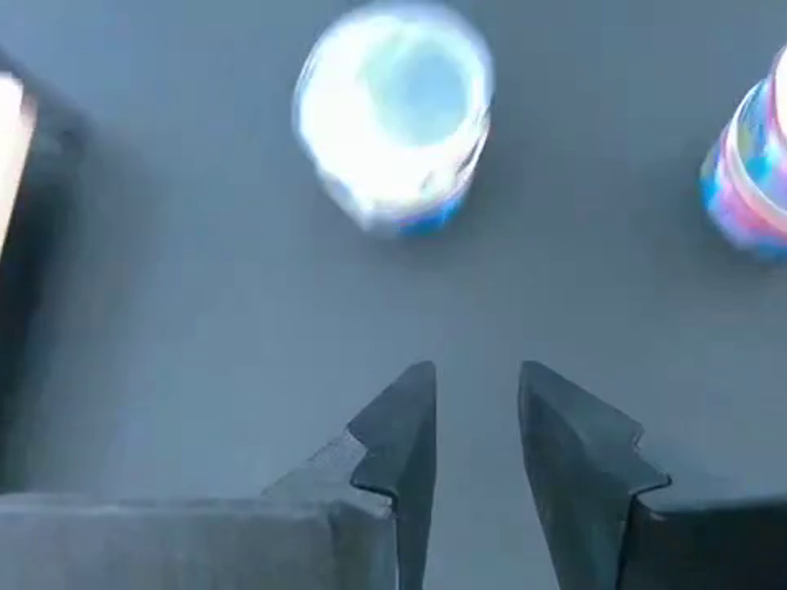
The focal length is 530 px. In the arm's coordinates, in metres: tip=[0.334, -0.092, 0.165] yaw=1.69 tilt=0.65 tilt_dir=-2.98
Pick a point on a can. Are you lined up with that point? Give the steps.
Can: pixel (394, 138)
Where the gripper would land if lowered vertically: (454, 435)
Error right in the picture ≈ -0.026 m
Error up in the picture ≈ 0.123 m
Picture right, in the arm's axes = (cos(yaw), sin(yaw)) = (cos(1.69), sin(1.69)) = (-0.119, 0.993)
Picture up, in the arm's axes = (-sin(yaw), cos(yaw)) = (-0.993, -0.119)
Move = error right × picture right + error up × picture up = -0.026 × (-0.119, 0.993) + 0.123 × (-0.993, -0.119) = (-0.119, -0.040) m
New position = tip + move = (0.334, -0.092) + (-0.119, -0.040) = (0.215, -0.132) m
Distance to move = √((-0.119)² + (-0.040)²) = 0.126 m
Lined up (within 0.02 m)? 0.126 ≥ 0.02, so no
